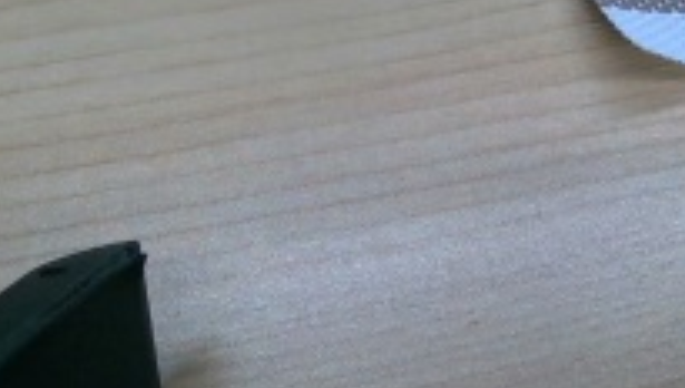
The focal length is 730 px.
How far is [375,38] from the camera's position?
12.7cm

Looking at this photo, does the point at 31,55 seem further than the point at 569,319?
Yes

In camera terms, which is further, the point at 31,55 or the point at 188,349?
the point at 31,55

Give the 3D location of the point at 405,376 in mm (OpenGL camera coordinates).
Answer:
(9, -25, -98)

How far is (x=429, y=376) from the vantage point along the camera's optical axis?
0.321 feet

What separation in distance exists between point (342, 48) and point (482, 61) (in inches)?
0.95

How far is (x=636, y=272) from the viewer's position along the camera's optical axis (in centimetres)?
10.2

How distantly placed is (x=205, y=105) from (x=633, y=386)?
0.261 feet

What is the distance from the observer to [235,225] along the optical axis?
11.2cm

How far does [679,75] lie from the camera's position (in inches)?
4.62

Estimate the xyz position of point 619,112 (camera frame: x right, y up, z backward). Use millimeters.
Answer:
(45, 13, -115)

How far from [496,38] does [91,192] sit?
7.1 cm

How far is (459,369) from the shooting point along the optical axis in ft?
0.321

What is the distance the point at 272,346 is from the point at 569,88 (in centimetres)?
6.3

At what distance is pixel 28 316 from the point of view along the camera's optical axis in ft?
0.226

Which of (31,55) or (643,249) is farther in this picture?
(31,55)

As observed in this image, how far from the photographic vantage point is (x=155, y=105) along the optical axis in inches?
4.92

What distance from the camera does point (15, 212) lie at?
11.7 centimetres

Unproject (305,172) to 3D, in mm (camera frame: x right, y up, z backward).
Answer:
(-5, 3, -116)

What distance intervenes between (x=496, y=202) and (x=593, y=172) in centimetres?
1.6

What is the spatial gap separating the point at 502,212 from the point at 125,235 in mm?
57
